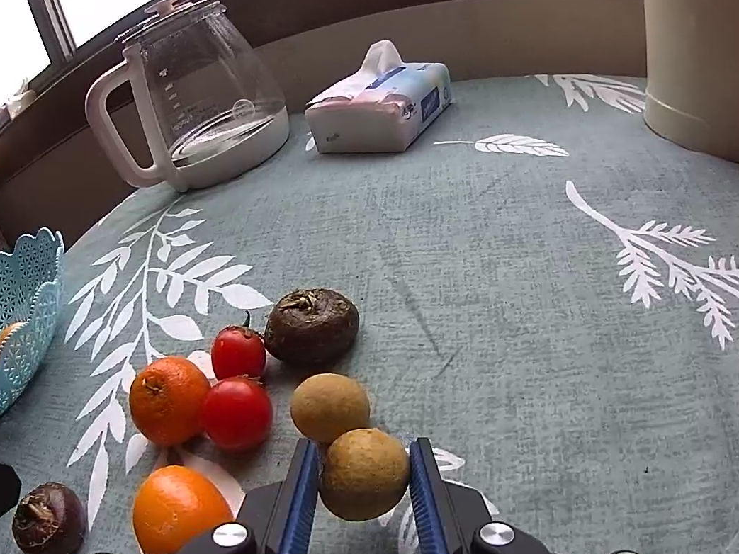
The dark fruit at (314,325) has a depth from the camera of 7 inches.
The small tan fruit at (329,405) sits 6 inches from the camera.
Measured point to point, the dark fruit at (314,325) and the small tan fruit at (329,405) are 2 inches apart.
